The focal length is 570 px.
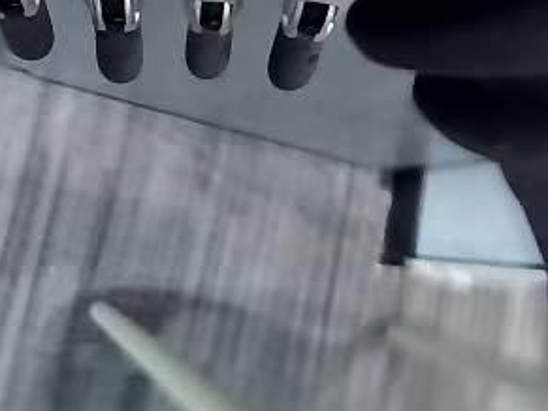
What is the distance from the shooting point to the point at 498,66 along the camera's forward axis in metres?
0.08

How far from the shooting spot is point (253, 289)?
705 mm

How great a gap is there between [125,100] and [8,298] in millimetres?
246

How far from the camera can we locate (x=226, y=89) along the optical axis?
21.55 inches

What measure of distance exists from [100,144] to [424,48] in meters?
0.58

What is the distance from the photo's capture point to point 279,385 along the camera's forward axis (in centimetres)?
72.2

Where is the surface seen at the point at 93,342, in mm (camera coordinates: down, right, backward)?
(148, -199, -629)

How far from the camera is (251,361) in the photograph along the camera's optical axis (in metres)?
0.71

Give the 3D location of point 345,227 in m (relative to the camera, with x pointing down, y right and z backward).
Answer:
(0.027, 0.091, -0.756)

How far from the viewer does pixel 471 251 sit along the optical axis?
766 mm

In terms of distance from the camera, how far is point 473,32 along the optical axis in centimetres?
8.0

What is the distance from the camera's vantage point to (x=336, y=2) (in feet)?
0.44

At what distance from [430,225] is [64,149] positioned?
497mm

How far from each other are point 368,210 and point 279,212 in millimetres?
128

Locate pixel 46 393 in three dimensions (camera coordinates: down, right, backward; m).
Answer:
(0.196, -0.243, -0.611)

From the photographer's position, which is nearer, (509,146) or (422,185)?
(509,146)

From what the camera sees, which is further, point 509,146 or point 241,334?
point 241,334

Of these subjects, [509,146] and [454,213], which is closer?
[509,146]

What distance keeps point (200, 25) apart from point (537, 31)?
10.0 cm

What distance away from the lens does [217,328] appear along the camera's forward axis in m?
0.69

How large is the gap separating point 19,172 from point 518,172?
0.58 meters
